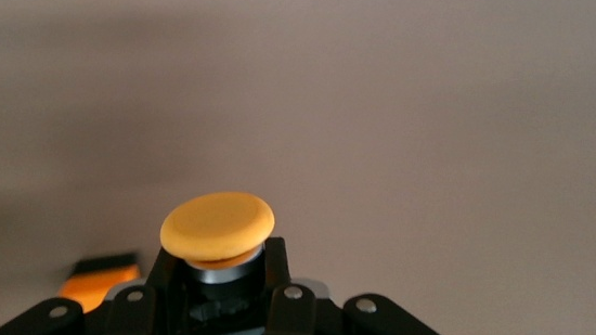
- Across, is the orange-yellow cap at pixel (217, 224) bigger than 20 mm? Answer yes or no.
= Yes.
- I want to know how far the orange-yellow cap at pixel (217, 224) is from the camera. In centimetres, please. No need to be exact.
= 14
